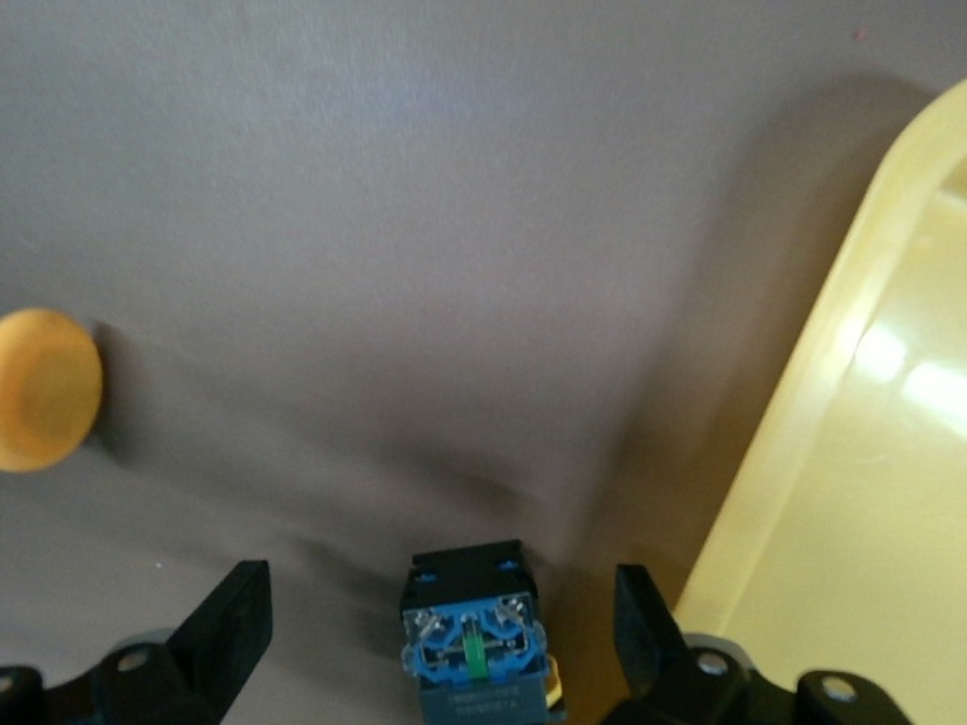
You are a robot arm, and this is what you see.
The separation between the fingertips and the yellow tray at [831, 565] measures twelve centimetres.
